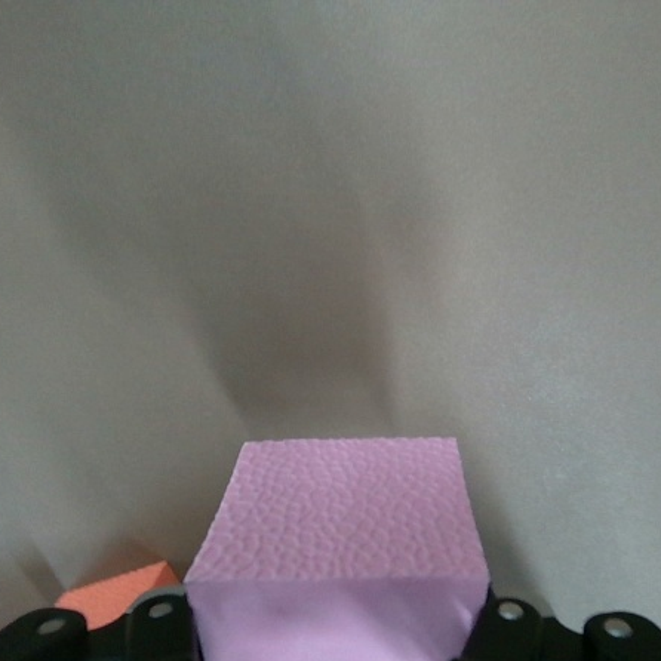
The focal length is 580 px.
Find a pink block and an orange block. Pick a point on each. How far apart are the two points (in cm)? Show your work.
Pink block: at (340, 577), depth ≈ 10.8 cm
Orange block: at (103, 600), depth ≈ 26.6 cm
Gap across the image ≈ 14.2 cm
Depth gap = 26.6 − 10.8 = 15.8 cm
Distance = √(gap across the image² + depth gap²) = √(14.2² + 15.8²) = 21.2 cm
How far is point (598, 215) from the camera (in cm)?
21.5
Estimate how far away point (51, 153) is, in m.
0.21
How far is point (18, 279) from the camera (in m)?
0.23
